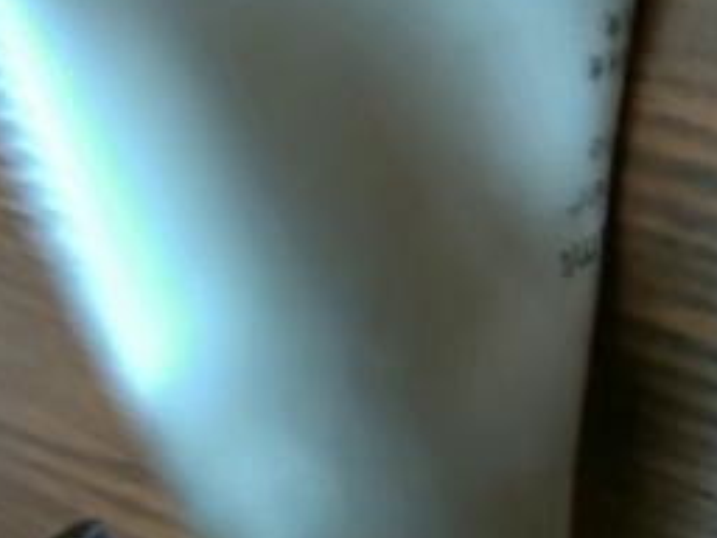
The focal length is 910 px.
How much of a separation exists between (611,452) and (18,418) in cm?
16.1

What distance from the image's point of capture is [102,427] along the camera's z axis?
19.3 centimetres

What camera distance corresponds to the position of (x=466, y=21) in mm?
75

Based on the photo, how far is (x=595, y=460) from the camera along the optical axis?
109mm

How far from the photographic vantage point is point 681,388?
0.10m

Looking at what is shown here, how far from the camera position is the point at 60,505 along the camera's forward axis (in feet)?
0.76

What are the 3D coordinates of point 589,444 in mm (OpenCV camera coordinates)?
(28, 21, 108)

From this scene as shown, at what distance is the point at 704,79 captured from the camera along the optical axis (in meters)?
0.08

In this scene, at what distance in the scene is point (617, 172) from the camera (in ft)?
0.29

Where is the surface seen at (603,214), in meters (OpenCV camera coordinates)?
(0.025, -0.006, 0.090)

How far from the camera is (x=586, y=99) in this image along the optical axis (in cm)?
8.0

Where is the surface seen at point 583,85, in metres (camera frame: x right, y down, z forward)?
(0.020, -0.016, 0.079)

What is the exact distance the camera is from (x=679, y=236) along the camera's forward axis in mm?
88
